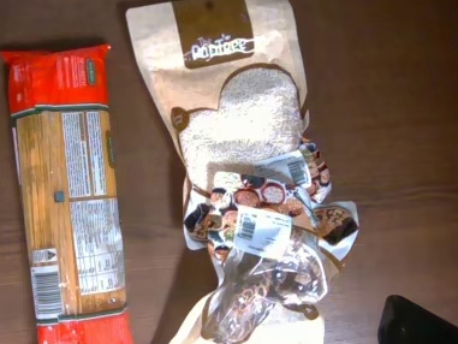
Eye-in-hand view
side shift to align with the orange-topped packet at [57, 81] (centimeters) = 11.7 left
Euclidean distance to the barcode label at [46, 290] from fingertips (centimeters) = 27.3
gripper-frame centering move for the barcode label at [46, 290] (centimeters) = 12.2 left, 15.8 down
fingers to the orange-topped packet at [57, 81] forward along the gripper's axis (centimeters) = 26.9
